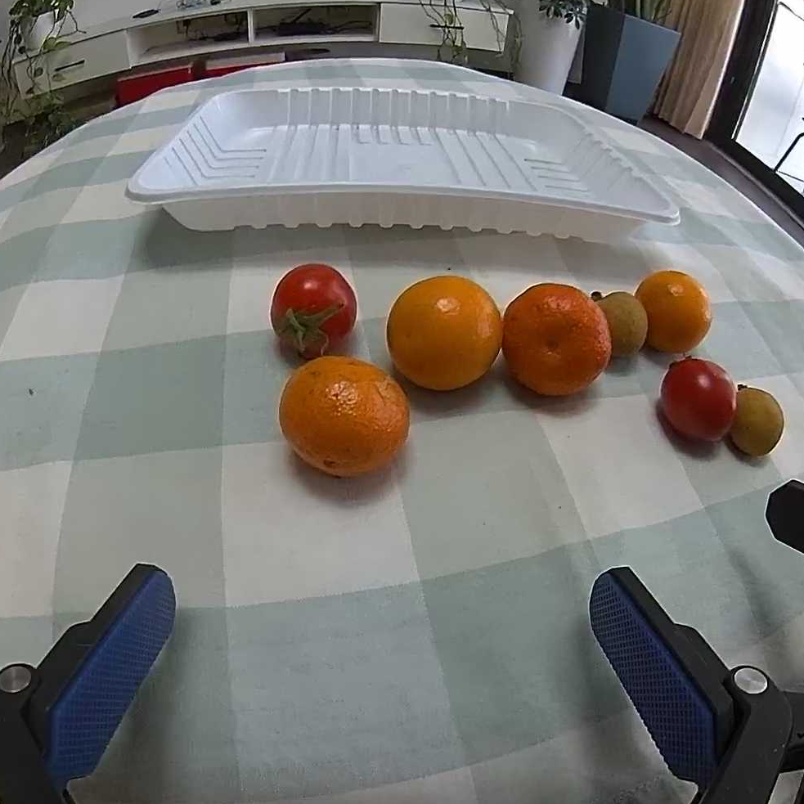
Which would be the incorrect pick if the instruction was 'take the one on the right in this view', the large red tomato at (x=313, y=307) or the orange at (x=445, y=325)? Answer: The large red tomato.
Suppose a light puff of air blows the orange at (x=445, y=325) slightly toward the camera's left. Do the orange at (x=445, y=325) and the small brownish-green fruit at (x=758, y=418) end up further apart or closer together? Answer: Further apart.
To make the small brownish-green fruit at (x=758, y=418)'s bounding box enclose the large red tomato at (x=313, y=307) as well, do you extend it on the right or left side? Answer: Left.
